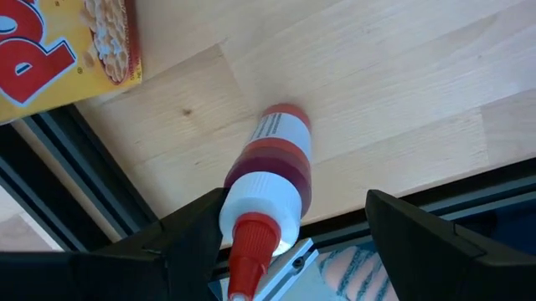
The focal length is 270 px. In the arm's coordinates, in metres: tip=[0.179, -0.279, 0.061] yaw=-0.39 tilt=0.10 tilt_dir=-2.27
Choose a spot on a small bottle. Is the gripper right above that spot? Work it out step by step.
Small bottle: pixel (266, 204)
Where the gripper would land: (289, 134)
Error right in the picture ≈ -0.010 m
Error up in the picture ≈ 0.017 m (as if seen from straight overhead; perspective puts the point's pixel below the landing spot)
Picture right, in the arm's axes = (cos(yaw), sin(yaw)) = (cos(-0.39), sin(-0.39)) = (0.925, -0.380)
Picture up, in the arm's axes = (-sin(yaw), cos(yaw)) = (0.380, 0.925)
Move = error right × picture right + error up × picture up = -0.010 × (0.925, -0.380) + 0.017 × (0.380, 0.925) = (-0.003, 0.020) m
Goal = tip + move = (0.179, -0.279) + (-0.003, 0.020) = (0.176, -0.259) m
Length of the move = √((-0.003)² + 0.020²) = 0.02022 m
Lined up (within 0.02 m)? 0.02022 ≥ 0.02, so no
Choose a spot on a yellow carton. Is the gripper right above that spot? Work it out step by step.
Yellow carton: pixel (69, 45)
Where the gripper would land: (289, 134)
Error right in the picture ≈ -0.093 m
Error up in the picture ≈ 0.058 m
Picture right, in the arm's axes = (cos(yaw), sin(yaw)) = (cos(-0.39), sin(-0.39)) = (0.925, -0.380)
Picture up, in the arm's axes = (-sin(yaw), cos(yaw)) = (0.380, 0.925)
Move = error right × picture right + error up × picture up = -0.093 × (0.925, -0.380) + 0.058 × (0.380, 0.925) = (-0.064, 0.089) m
Goal = tip + move = (0.179, -0.279) + (-0.064, 0.089) = (0.115, -0.190) m
Length of the move = √((-0.064)² + 0.089²) = 0.110 m
Lined up (within 0.02 m)? 0.110 ≥ 0.02, so no
